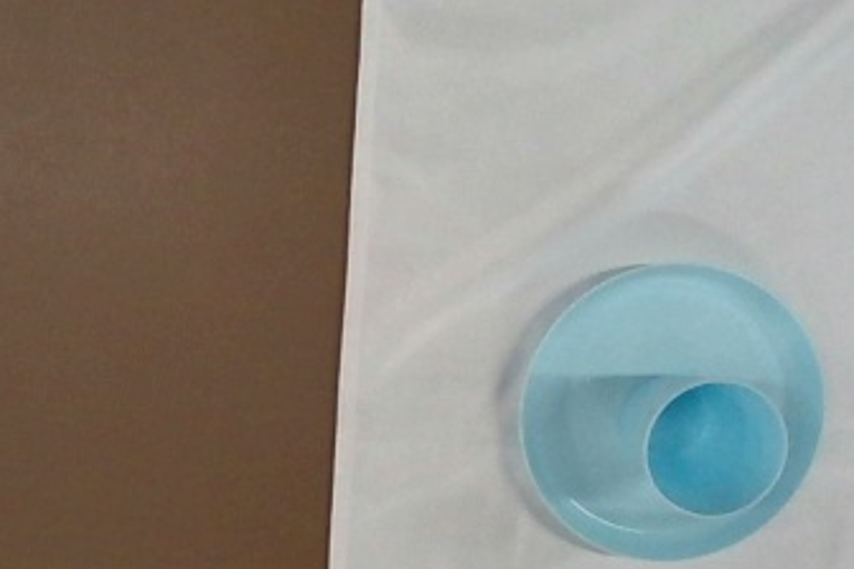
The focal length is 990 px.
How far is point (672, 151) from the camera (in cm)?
58.4
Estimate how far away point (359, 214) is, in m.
0.595
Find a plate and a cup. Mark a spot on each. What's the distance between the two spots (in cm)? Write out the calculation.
Plate: pixel (603, 389), depth ≈ 60.6 cm
Cup: pixel (712, 450), depth ≈ 57.5 cm
Difference across the image ≈ 6.6 cm
Depth difference = 60.6 - 57.5 = 3.1 cm
Distance = √(difference across the image² + depth difference²) = √(6.6² + 3.1²) = 7.3 cm
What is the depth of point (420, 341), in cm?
60.8
